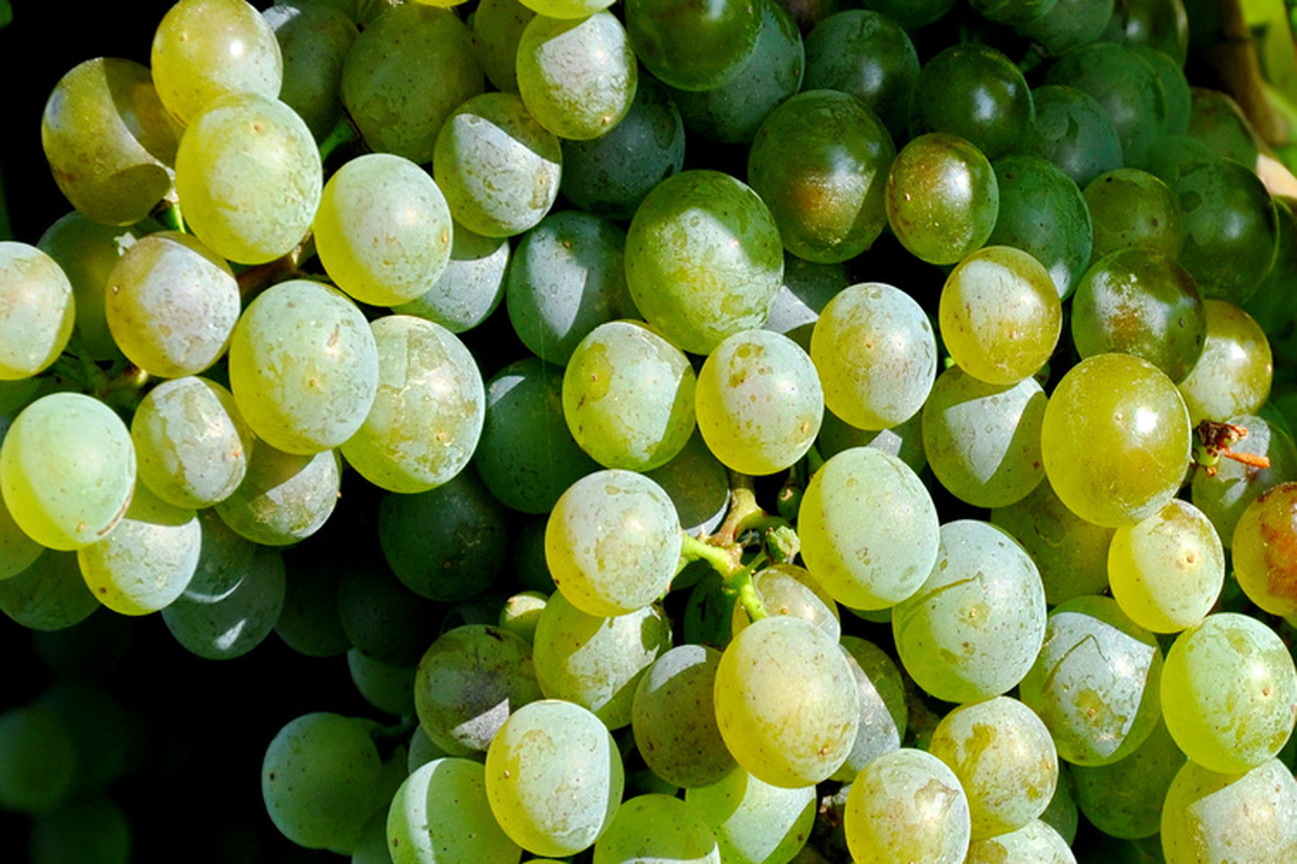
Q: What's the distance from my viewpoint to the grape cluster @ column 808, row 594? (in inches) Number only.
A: 8.0
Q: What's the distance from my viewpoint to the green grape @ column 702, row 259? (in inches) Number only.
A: 8.0
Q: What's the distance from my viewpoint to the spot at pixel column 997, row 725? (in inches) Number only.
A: 8.0
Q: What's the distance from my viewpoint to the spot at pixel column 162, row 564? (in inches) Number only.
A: 8.0
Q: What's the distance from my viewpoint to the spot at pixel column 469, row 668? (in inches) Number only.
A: 8.2
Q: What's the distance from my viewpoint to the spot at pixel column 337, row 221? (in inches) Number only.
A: 7.9
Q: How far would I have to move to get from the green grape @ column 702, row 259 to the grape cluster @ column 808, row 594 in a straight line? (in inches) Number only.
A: 1.1
